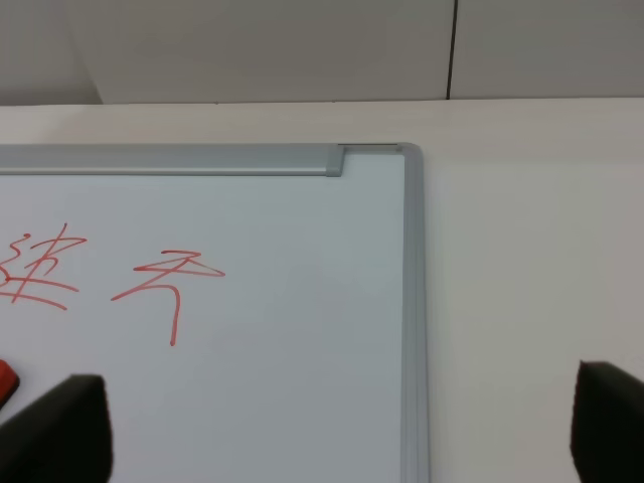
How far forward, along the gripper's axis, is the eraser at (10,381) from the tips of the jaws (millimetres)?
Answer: 267mm
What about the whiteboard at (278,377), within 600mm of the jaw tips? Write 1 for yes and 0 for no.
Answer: 1
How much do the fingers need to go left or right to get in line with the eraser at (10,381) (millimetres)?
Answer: left 213mm
